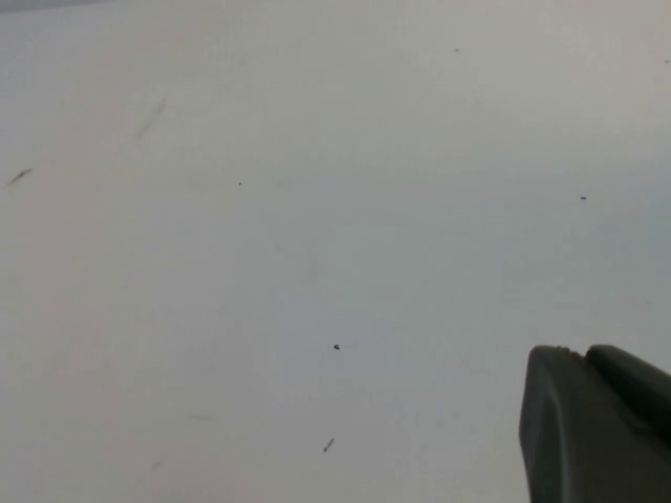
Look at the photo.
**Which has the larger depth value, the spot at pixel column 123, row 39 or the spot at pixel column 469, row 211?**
the spot at pixel column 123, row 39

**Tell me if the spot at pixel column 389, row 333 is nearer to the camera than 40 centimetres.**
yes

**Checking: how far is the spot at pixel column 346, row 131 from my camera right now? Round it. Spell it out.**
thirty-nine centimetres

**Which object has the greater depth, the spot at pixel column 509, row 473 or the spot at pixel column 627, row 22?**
the spot at pixel column 627, row 22

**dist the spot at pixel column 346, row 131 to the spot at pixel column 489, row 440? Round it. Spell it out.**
twenty-one centimetres

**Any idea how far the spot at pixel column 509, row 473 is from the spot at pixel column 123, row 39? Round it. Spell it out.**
forty-two centimetres

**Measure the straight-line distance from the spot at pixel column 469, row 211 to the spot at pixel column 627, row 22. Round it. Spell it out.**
twenty-one centimetres

